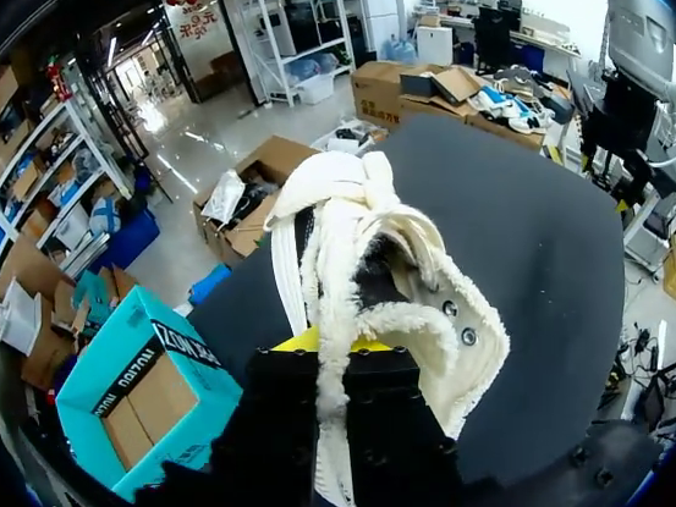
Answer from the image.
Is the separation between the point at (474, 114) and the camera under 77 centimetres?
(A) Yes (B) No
B
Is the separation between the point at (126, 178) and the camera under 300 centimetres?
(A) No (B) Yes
B
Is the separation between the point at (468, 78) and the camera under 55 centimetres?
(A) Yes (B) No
B
